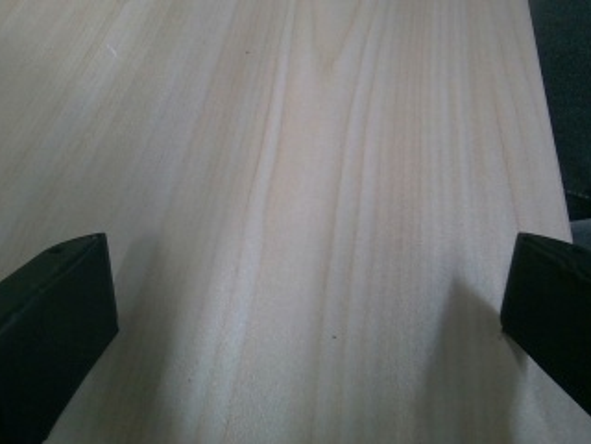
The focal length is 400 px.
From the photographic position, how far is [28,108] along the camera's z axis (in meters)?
0.123

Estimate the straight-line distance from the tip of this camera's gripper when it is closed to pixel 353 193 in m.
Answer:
0.023

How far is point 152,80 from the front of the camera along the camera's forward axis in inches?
5.21

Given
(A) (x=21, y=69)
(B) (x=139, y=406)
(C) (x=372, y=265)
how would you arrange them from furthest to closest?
(A) (x=21, y=69), (C) (x=372, y=265), (B) (x=139, y=406)

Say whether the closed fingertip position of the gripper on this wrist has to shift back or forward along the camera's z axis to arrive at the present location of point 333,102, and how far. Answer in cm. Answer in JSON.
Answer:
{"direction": "forward", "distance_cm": 2.1}

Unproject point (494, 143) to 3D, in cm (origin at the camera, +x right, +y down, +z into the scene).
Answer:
(6.3, -2.5, 13.2)

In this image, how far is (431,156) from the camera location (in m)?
0.128

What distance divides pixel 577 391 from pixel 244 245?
75 mm

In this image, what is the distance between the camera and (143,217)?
4.31 inches

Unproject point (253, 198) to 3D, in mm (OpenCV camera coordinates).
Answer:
(-12, -7, 115)

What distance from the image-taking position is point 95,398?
88 millimetres

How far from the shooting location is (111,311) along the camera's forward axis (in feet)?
0.276

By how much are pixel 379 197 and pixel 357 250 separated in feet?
0.062

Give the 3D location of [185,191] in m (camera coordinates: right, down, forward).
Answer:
(-0.032, -0.009, 0.114)

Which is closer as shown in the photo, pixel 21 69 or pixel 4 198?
pixel 4 198

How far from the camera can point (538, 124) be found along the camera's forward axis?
137 mm

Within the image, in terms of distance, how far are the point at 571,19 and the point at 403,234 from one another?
0.234m

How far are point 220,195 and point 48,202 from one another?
0.049m

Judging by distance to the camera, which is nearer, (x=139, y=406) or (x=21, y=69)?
(x=139, y=406)

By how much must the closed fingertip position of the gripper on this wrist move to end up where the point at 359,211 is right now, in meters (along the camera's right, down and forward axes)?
(0.016, -0.010, 0.002)

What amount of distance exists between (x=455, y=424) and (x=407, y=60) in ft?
0.384

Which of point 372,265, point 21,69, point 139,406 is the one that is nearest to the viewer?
point 139,406

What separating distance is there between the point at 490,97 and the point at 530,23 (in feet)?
0.155

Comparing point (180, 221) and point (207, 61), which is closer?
point (180, 221)

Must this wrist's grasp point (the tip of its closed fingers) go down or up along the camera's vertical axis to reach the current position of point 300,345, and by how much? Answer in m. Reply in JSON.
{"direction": "down", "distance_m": 0.022}

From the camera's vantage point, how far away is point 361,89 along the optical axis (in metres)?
0.138

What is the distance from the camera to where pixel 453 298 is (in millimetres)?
107
